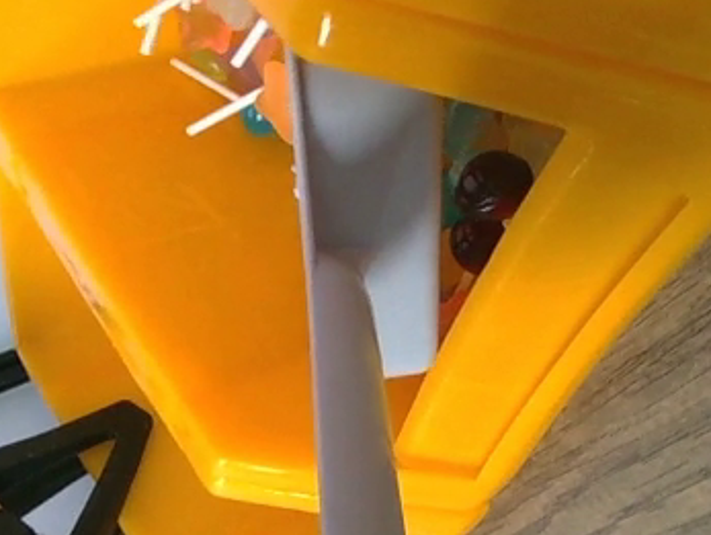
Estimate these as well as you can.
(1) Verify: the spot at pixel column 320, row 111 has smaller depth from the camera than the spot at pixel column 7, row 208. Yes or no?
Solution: yes
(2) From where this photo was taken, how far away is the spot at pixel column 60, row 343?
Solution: 31.6cm
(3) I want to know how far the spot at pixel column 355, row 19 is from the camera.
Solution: 9.9cm
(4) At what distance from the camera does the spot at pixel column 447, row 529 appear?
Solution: 18.7cm
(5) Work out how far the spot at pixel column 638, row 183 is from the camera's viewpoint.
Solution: 11.5cm
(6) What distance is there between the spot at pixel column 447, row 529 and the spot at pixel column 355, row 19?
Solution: 13.0cm
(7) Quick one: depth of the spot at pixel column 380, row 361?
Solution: 10.9cm
